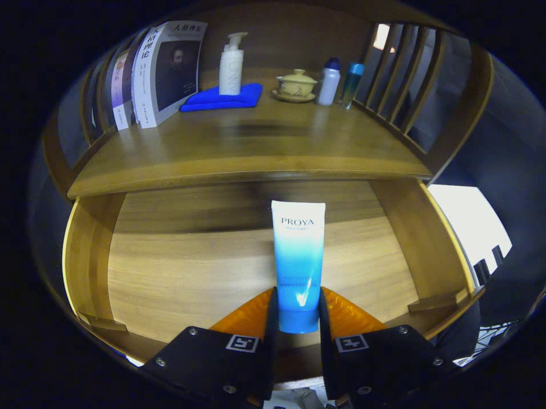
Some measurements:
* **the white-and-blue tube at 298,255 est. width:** 3.1 centimeters.
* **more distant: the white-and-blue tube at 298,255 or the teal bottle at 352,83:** The teal bottle.
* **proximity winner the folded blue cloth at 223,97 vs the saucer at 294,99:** The folded blue cloth.
